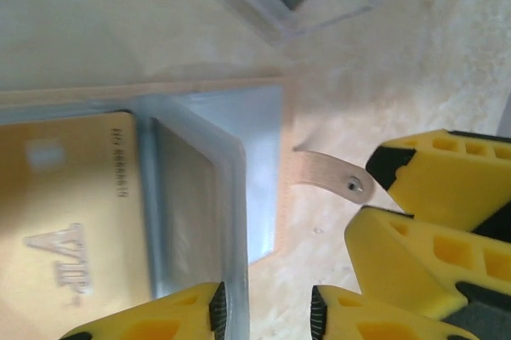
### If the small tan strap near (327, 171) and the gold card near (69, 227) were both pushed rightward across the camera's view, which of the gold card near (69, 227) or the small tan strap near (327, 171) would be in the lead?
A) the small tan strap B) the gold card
A

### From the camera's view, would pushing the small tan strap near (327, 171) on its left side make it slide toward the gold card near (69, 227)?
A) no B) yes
A

